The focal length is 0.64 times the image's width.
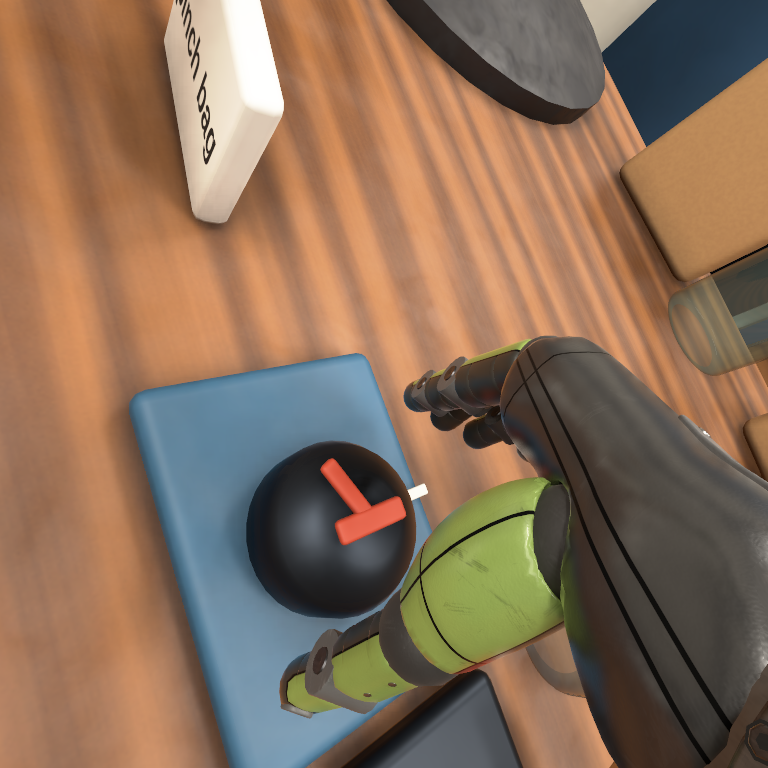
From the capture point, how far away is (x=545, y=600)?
0.091 meters

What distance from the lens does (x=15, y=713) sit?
0.172 metres

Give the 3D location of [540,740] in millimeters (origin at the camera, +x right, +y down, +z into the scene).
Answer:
(89, 203, 286)

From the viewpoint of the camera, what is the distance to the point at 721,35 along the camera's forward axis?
88.24 inches

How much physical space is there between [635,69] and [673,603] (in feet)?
10.443

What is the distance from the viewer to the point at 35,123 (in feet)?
0.807

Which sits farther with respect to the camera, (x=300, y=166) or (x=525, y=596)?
(x=300, y=166)

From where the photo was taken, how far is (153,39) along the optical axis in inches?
11.96

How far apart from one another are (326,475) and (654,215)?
0.596 metres

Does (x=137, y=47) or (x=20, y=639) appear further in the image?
(x=137, y=47)

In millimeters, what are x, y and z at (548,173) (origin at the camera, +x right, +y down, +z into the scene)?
(175, -224, 536)

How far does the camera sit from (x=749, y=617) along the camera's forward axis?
6.1cm

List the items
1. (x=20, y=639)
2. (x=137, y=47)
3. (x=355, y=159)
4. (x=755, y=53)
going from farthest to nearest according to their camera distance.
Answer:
1. (x=755, y=53)
2. (x=355, y=159)
3. (x=137, y=47)
4. (x=20, y=639)

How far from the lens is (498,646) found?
0.099 metres

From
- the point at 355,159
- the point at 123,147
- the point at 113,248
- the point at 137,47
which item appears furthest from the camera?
the point at 355,159

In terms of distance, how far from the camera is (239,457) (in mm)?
227

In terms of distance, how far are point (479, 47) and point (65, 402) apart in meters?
0.486

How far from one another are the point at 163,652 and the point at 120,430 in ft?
0.305

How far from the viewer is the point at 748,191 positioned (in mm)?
544

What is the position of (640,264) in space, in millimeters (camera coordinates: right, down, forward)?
(299, -140, 588)

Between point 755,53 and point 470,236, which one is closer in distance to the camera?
point 470,236

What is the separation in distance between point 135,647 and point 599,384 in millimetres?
197

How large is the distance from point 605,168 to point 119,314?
60.8cm
